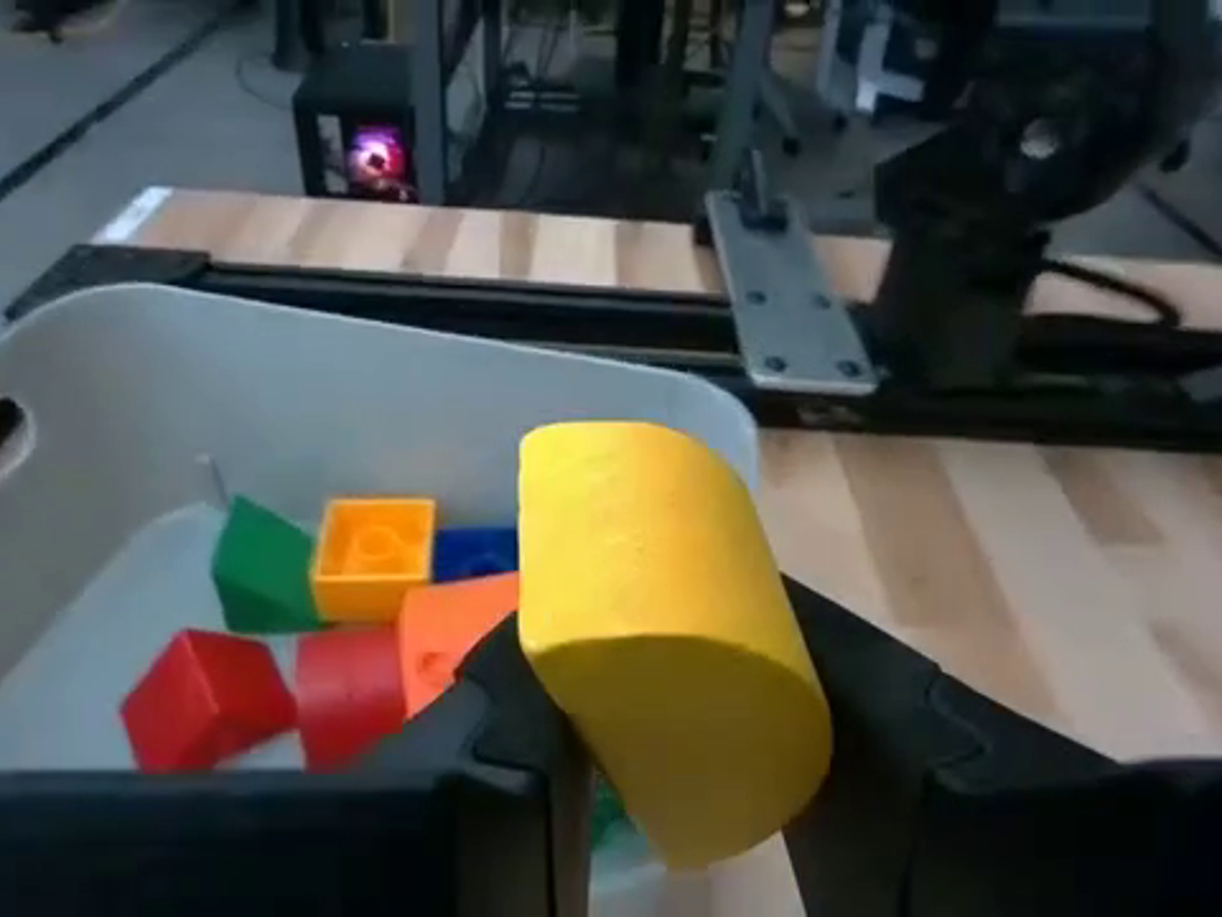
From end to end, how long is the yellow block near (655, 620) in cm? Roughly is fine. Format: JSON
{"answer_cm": 5}
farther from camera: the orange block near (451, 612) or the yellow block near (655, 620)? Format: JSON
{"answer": "orange block"}
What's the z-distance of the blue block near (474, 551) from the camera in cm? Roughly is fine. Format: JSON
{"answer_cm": 24}
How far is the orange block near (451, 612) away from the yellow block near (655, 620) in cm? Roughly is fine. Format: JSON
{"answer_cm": 15}
